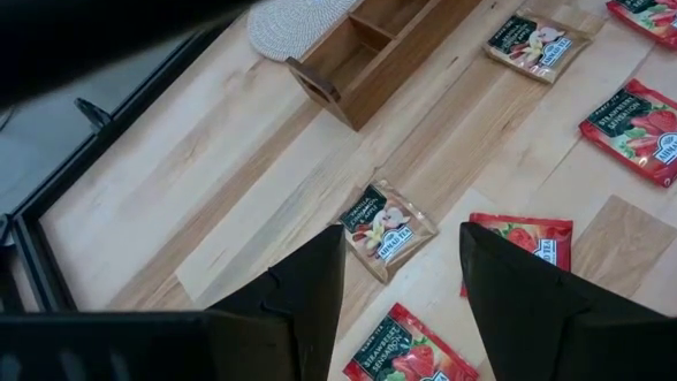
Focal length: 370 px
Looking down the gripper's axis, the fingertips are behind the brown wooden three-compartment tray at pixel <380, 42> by 11.4 in.
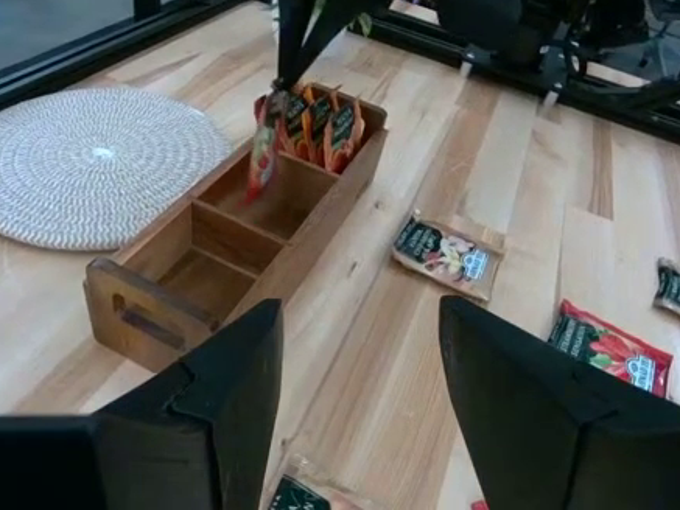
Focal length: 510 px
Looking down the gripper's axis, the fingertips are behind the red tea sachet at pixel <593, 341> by 7.6 in.
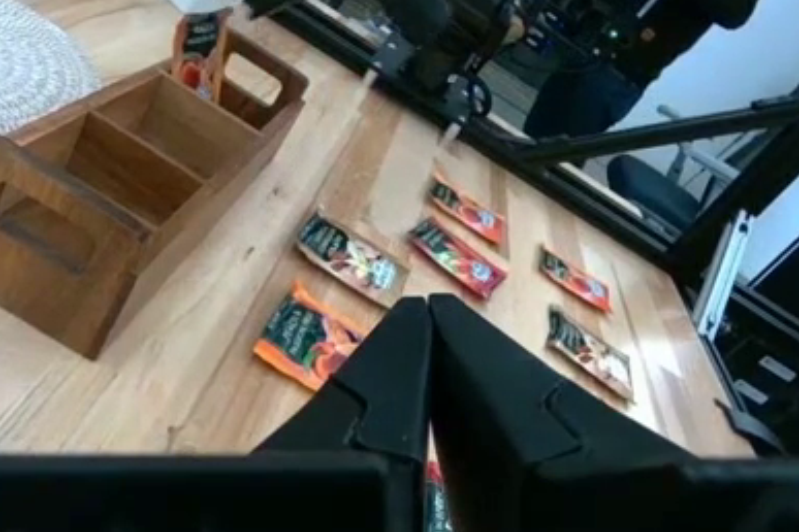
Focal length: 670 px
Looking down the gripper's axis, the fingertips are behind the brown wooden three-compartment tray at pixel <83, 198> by 5.1 in.
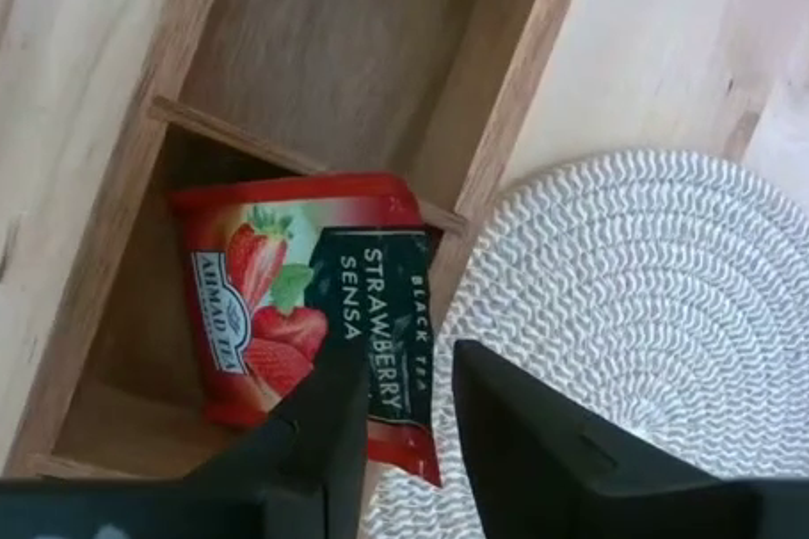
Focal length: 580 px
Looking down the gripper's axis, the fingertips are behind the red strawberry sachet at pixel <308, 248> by 0.6 in.
